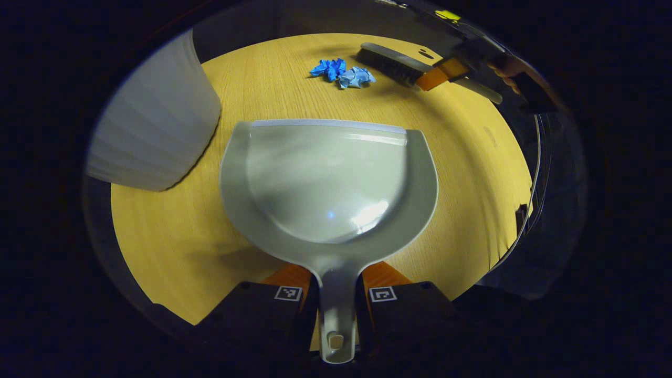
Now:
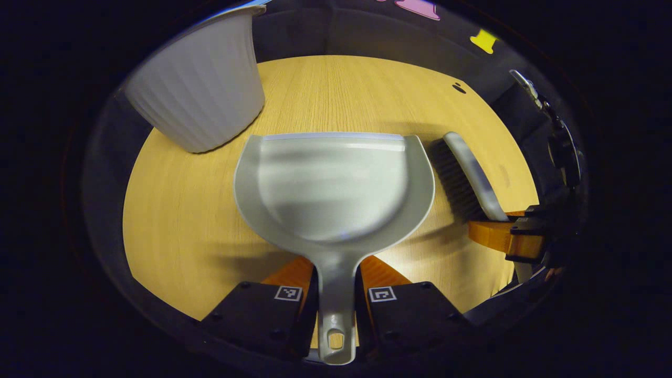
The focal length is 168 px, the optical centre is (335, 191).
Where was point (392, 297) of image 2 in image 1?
on the gripper
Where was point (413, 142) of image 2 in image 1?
moved
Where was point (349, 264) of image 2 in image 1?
on the gripper
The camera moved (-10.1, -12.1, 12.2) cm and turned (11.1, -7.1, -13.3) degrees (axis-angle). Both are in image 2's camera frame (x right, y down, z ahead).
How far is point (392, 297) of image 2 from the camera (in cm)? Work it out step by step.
Match in image 1: it moves with the camera, so can't triangulate
Depth by eye ≈ 6.4 cm
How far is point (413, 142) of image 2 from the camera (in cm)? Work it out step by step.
Match in image 1: it moved, so can't triangulate
Depth by eye ≈ 15.5 cm
